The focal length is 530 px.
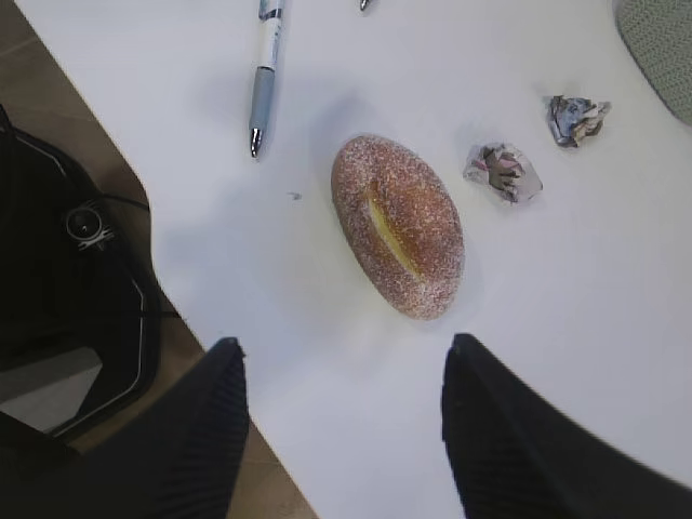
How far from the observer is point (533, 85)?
0.382m

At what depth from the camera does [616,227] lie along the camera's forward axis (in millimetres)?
384

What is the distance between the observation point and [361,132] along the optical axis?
1.140ft

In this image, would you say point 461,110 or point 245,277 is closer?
point 245,277

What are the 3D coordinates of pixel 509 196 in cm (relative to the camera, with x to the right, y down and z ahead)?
(10.4, -2.8, 34.0)

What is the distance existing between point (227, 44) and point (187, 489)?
12.05 inches

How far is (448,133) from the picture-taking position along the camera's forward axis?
362 mm

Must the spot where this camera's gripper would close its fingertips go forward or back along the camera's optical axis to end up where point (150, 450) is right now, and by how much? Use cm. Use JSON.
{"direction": "back", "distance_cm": 4.7}

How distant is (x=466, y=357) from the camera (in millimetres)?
104

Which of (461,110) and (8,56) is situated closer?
(461,110)

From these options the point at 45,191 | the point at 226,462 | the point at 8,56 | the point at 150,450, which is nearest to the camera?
the point at 150,450

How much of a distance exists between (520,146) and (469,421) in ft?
1.012

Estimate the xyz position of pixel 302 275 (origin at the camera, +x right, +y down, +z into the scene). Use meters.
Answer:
(-0.028, 0.022, 0.328)

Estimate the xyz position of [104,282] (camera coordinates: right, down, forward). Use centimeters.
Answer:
(-38.9, 7.0, 85.5)

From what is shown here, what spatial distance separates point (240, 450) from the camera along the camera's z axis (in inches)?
4.33

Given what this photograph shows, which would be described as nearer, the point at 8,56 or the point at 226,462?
the point at 226,462

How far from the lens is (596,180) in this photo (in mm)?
385

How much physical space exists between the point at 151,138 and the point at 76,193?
0.637 m

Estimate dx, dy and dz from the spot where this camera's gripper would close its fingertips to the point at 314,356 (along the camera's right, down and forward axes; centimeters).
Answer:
(-1.9, 4.6, 20.3)

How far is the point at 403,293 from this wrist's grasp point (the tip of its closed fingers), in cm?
17.4

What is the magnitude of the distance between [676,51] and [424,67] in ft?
0.565

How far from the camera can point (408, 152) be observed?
0.984ft

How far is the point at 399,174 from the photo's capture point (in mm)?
287

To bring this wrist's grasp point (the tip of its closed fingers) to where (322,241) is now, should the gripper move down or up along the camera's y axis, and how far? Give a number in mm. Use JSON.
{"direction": "up", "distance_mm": 24}

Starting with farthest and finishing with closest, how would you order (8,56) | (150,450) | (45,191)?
(8,56)
(45,191)
(150,450)

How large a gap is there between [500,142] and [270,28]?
0.561 feet

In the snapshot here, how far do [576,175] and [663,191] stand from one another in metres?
0.073
